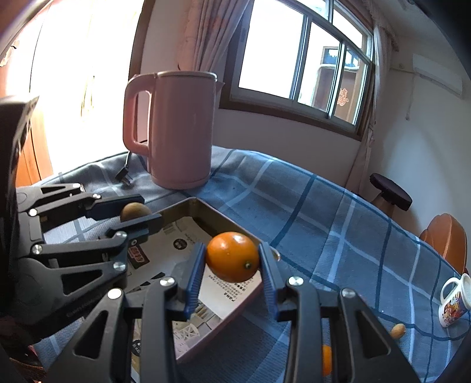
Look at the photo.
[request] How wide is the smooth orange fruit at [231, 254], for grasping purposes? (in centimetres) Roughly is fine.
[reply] 3 cm
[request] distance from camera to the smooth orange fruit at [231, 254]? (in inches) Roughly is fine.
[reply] 4 in
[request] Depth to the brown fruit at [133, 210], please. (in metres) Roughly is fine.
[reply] 0.13 m
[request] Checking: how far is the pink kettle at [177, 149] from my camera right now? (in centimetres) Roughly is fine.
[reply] 31 cm
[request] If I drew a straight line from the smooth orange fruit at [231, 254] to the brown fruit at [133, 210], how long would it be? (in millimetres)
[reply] 89 mm
